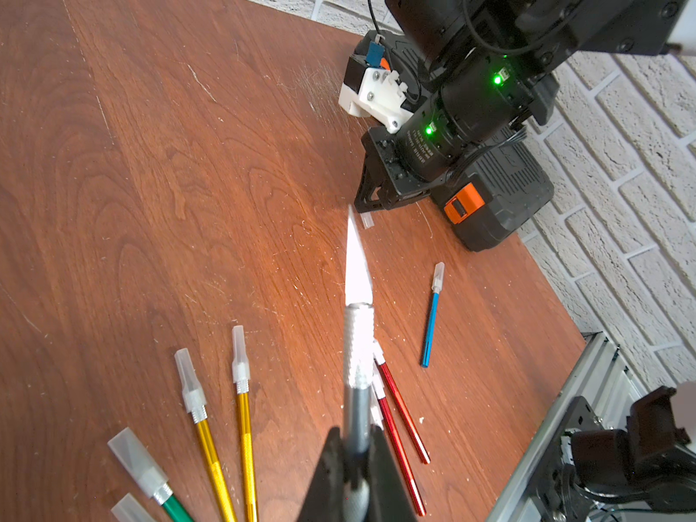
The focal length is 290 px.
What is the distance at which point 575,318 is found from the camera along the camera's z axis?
0.601 meters

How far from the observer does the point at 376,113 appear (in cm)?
30.3

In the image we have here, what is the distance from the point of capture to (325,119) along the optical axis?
0.425 meters

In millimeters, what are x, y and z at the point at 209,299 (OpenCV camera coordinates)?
(-114, 30, 246)

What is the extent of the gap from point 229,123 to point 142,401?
0.271 metres

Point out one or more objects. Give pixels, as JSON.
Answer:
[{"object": "bared silver knife", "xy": [359, 343]}]

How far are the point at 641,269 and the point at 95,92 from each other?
31.81 inches

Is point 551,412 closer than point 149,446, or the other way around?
point 149,446

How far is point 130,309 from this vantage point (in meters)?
0.218

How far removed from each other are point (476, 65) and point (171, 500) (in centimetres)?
34.3

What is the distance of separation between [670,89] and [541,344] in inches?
16.33

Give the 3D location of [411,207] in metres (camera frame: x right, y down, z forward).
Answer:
(0.094, -0.073, 0.433)

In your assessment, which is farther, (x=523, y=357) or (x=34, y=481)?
(x=523, y=357)

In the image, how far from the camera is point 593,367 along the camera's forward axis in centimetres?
49.5

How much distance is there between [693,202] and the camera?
44.6 centimetres

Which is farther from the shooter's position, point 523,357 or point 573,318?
point 573,318

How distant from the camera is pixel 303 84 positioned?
0.436 metres

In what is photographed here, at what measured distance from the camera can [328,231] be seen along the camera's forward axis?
337 millimetres
